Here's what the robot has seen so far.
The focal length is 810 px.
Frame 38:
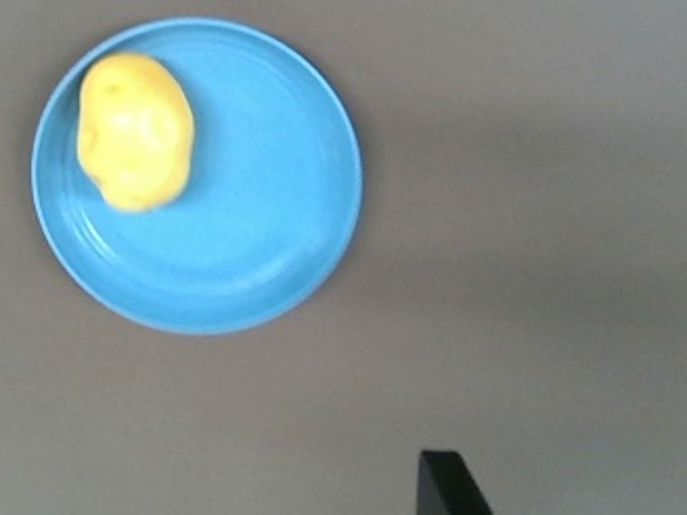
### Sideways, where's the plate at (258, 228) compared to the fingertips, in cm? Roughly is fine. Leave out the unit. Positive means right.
+3

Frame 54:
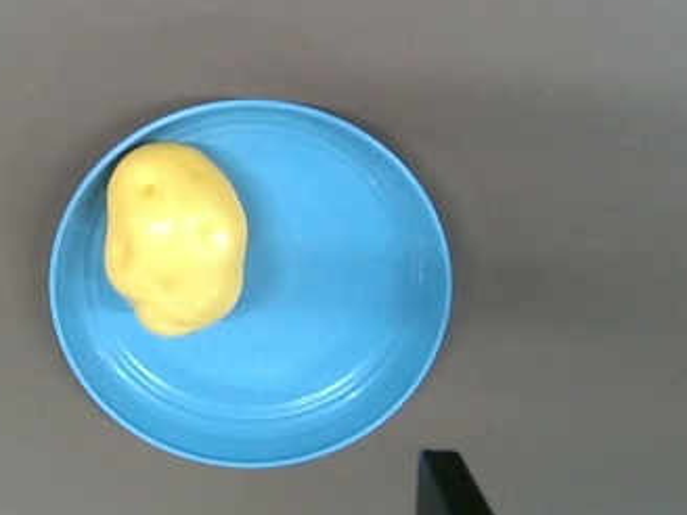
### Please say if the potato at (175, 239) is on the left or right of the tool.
left

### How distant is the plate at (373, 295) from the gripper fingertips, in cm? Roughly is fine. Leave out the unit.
27

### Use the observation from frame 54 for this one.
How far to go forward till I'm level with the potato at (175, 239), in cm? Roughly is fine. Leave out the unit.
20

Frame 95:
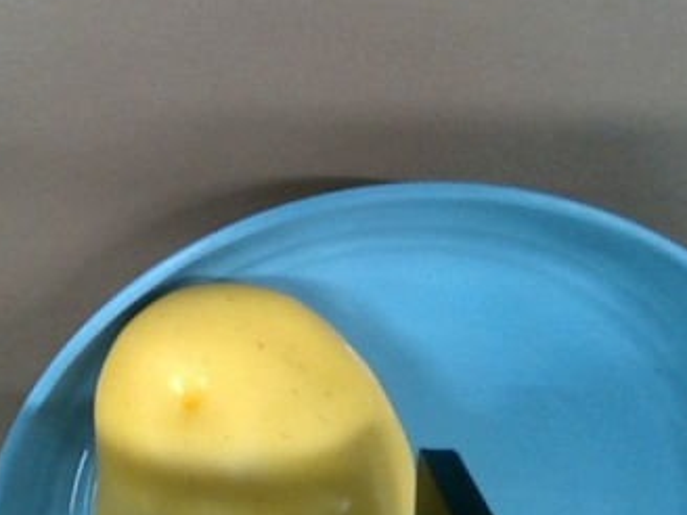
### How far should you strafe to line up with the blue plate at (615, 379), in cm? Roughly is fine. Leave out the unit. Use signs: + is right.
+10

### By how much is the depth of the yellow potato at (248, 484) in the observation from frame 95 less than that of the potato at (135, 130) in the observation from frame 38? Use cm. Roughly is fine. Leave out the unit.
30

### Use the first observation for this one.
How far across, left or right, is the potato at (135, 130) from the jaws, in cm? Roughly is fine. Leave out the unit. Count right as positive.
-4

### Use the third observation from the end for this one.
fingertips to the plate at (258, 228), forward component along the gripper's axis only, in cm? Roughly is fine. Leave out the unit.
35

